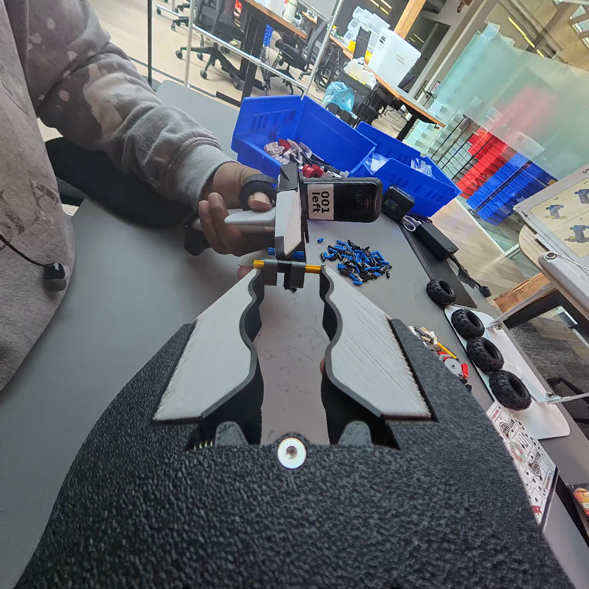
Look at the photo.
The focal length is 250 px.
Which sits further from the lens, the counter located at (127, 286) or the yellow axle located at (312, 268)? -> The counter is further away.
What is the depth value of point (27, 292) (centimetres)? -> It's 17.8 centimetres away.
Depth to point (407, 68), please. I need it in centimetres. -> Roughly 356.5 centimetres from the viewpoint.
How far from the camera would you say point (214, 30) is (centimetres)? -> Its depth is about 237.4 centimetres.
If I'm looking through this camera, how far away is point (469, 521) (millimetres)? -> Close to 43 millimetres.
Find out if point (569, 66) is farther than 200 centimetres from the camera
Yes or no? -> Yes.
